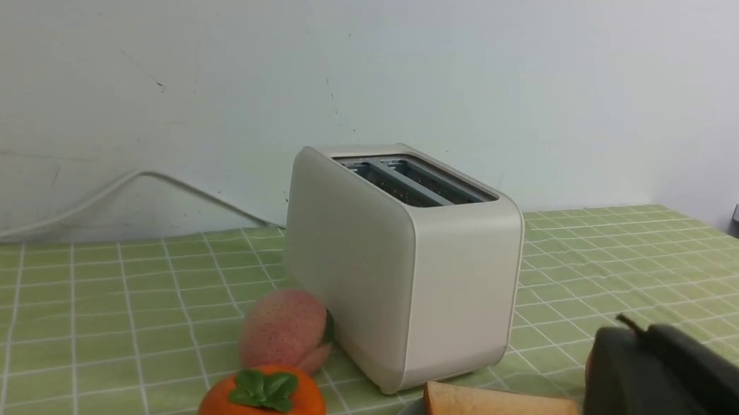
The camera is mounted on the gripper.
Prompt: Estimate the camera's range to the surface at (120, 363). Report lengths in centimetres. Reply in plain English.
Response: The picture puts the surface at (120, 363) at a depth of 52.5 cm.

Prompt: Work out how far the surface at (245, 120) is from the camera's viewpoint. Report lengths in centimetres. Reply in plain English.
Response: The camera depth at the surface at (245, 120) is 80.0 cm.

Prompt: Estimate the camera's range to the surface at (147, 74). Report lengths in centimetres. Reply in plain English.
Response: The surface at (147, 74) is at a depth of 73.4 cm.

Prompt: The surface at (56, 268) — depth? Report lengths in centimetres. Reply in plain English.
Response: In this image, the depth of the surface at (56, 268) is roughly 67.1 cm.

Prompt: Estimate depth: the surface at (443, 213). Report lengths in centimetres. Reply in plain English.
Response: The surface at (443, 213) has a depth from the camera of 47.4 cm.

